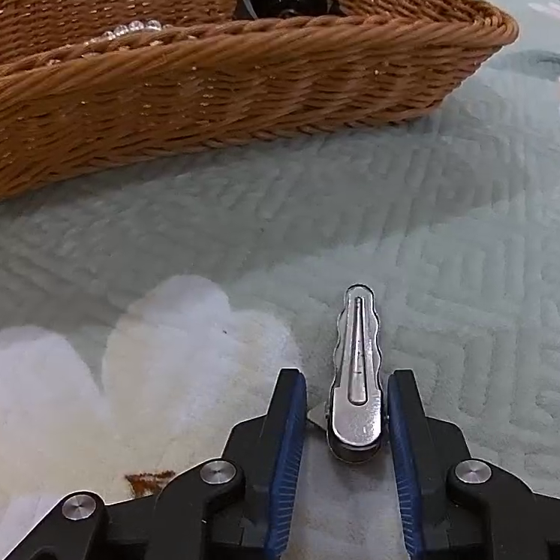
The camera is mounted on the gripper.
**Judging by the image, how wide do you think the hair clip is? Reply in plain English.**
It's about 1.3 centimeters across.

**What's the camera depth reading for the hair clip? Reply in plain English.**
About 12.2 centimeters from the camera.

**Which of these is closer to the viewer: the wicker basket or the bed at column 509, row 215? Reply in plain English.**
The closer one is the wicker basket.

